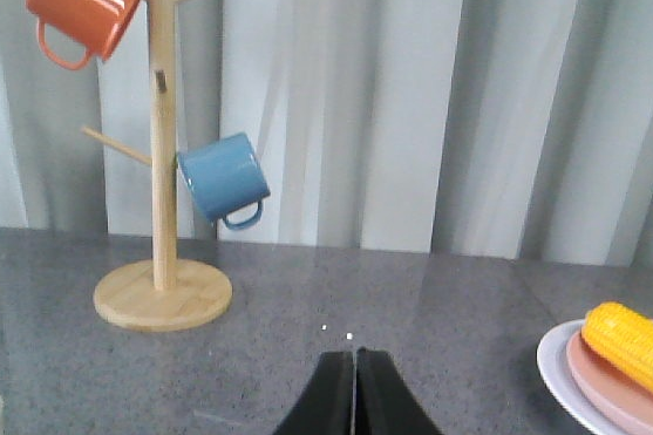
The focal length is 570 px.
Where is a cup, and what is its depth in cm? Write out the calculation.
Location: (222, 172)
Edge pixels: (193, 198), (260, 171)
Span in pixels = √((260 − 193)² + (198 − 171)²) = 72 px
Physical span ≈ 6.6 cm
Depth = focal length × physical span ÷ span in pixels = 570 × 6.6 ÷ 72 = 52.2 cm
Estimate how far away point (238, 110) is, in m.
0.676
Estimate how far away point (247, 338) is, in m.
0.543
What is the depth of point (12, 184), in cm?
67.6
